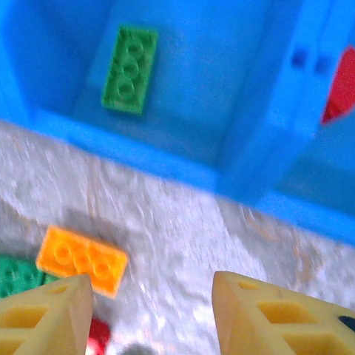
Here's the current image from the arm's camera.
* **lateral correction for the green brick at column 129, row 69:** left
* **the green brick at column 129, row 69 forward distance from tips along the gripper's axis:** 16.9 centimetres
